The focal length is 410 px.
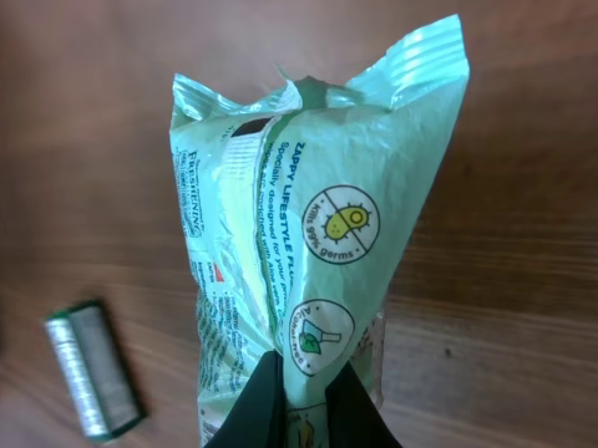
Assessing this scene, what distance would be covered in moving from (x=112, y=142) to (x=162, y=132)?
0.05 meters

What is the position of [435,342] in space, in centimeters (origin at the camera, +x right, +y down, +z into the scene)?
(5.2, 4.5, 15.1)

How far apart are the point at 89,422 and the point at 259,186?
27.2 cm

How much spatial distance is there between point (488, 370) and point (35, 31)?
0.33 metres

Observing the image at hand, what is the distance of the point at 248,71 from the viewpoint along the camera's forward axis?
17.7cm

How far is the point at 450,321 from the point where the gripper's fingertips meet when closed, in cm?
7.4

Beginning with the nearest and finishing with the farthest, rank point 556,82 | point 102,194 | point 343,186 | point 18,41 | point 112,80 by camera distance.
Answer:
1. point 343,186
2. point 556,82
3. point 112,80
4. point 102,194
5. point 18,41

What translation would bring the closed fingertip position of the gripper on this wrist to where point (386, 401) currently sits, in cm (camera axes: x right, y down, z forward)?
(3.5, 4.0, 7.4)

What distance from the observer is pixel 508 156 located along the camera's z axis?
4.94 inches

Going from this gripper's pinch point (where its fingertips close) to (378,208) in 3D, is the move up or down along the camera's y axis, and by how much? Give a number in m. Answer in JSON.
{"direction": "up", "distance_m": 0.037}

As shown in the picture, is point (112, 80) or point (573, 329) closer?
point (573, 329)

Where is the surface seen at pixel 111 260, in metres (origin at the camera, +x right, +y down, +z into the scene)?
(-0.123, 0.024, 0.269)

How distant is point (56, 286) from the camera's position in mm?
321

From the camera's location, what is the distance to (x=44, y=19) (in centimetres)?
26.2

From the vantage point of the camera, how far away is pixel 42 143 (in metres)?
0.29

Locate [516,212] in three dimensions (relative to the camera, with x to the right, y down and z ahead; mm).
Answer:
(70, -4, 127)

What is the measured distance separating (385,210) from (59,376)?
1.252 feet

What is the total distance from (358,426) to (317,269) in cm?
2.6

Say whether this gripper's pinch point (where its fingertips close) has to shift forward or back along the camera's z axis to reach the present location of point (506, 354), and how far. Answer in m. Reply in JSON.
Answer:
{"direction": "forward", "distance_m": 0.042}

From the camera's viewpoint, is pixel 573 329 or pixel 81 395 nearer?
pixel 573 329

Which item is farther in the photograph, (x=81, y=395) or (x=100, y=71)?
(x=81, y=395)

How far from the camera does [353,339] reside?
0.08 metres

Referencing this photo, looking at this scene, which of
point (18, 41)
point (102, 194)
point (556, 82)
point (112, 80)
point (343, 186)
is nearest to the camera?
point (343, 186)

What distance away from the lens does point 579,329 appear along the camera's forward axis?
12.3 centimetres

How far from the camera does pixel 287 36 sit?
0.536 ft

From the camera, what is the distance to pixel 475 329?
0.14m

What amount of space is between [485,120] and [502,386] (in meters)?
0.09
